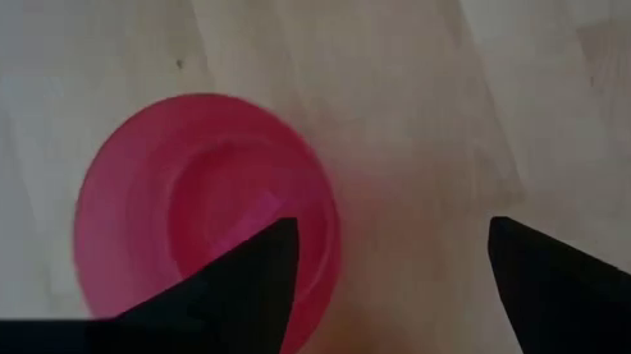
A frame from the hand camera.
* **pixel (622, 18) camera range:** 16.7 centimeters.
* **pixel (24, 42) distance from pixel (268, 0):** 15.5 centimeters.
* **pixel (337, 67) z distance from camera:** 20.4 centimeters.
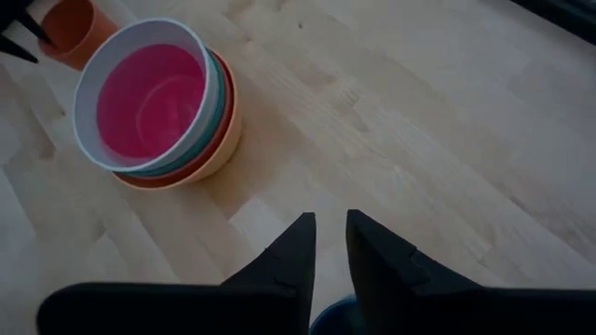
* **pixel (378, 47) camera range:** 35.5 centimeters.
* **pixel (582, 177) distance from pixel (378, 47):** 23.9 centimeters.
* **pixel (160, 49) z distance from camera:** 31.5 centimeters.
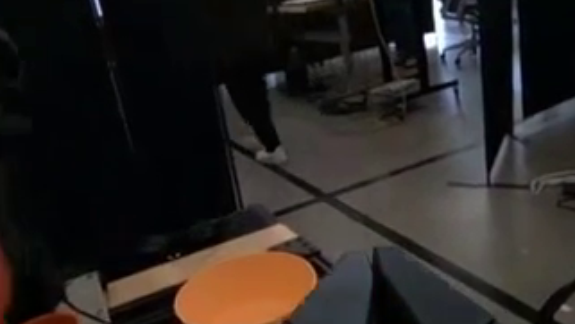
* **pixel (386, 167) camera range:** 363.7 centimeters.
* **pixel (359, 43) distance from pixel (516, 308):** 347.4 centimeters.
* **pixel (516, 308) z distance from camera:** 205.2 centimeters.
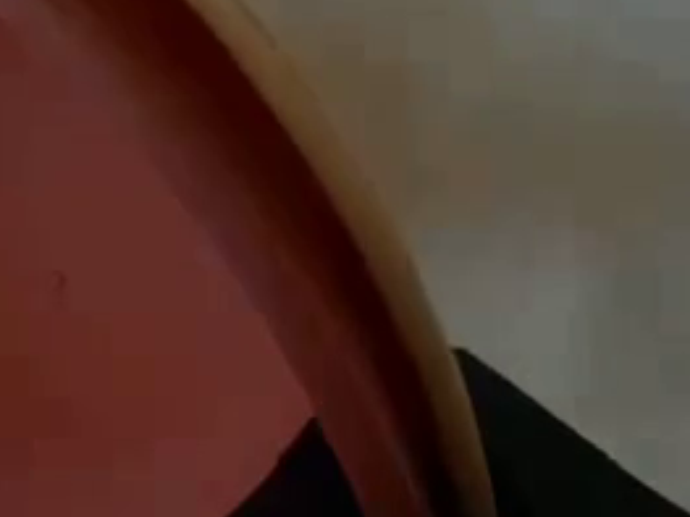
* **pixel (651, 161) camera range:** 17.5 centimeters.
* **pixel (617, 261) distance from pixel (541, 308):** 1.9 centimeters.
* **pixel (426, 271) z distance from camera:** 18.5 centimeters.
